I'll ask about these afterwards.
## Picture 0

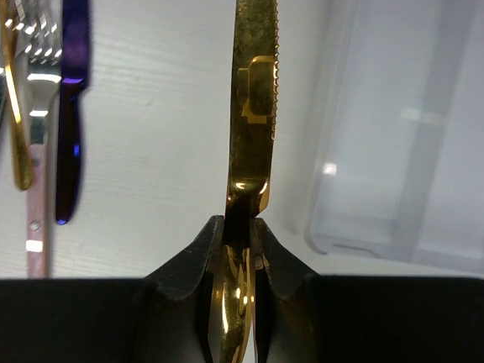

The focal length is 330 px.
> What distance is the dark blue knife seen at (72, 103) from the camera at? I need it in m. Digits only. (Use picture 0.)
0.231
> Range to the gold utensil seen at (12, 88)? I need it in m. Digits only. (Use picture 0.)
0.222
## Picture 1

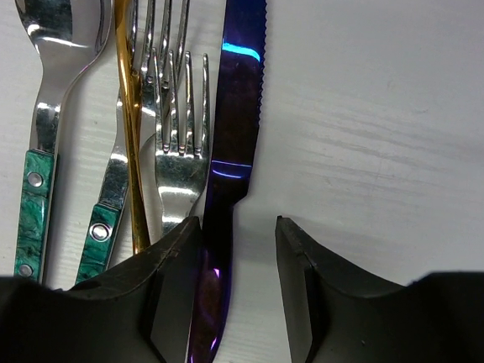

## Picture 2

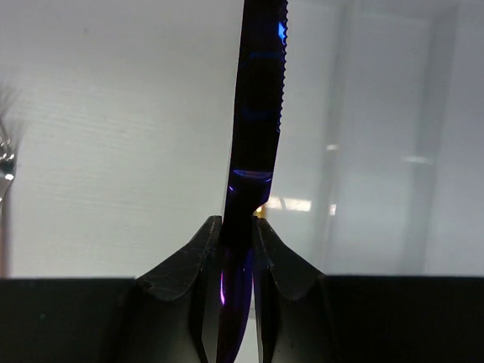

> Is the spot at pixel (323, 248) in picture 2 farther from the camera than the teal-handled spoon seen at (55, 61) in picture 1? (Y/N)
Y.
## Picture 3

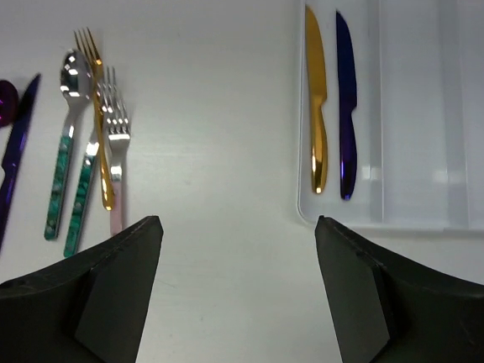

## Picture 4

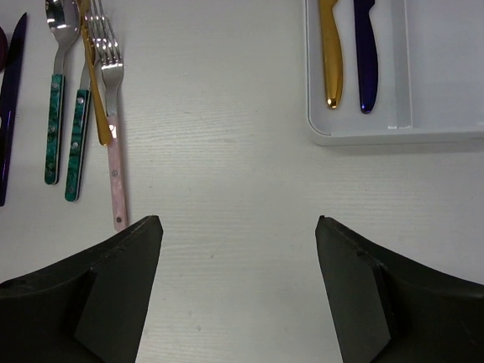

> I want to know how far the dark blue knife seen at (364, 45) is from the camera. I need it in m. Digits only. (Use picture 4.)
0.294
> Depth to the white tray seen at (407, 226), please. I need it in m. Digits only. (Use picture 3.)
0.337
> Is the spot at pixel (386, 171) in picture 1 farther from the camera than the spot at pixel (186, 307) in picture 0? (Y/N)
Y.
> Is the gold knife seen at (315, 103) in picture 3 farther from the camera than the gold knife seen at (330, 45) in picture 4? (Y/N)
Y.
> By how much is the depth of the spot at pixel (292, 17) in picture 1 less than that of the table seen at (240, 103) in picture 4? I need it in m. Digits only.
0.185
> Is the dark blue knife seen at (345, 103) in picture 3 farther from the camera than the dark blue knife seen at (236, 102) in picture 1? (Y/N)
Y.
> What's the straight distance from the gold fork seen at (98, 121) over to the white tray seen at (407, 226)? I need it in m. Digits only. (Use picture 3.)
0.349
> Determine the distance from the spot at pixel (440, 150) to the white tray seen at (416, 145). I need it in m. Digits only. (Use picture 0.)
0.020
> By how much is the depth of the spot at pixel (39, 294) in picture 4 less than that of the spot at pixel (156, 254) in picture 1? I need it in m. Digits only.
0.035
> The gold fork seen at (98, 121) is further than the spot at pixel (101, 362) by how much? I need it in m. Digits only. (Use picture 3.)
0.278
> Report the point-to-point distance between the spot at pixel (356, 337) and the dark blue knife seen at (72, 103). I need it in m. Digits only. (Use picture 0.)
0.250
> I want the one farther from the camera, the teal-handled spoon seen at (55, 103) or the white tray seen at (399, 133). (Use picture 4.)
teal-handled spoon
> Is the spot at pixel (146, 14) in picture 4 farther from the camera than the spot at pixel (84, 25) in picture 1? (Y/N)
Y.
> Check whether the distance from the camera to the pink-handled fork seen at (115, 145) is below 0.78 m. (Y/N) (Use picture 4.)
Y.
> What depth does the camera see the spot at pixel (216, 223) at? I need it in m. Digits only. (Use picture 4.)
0.312
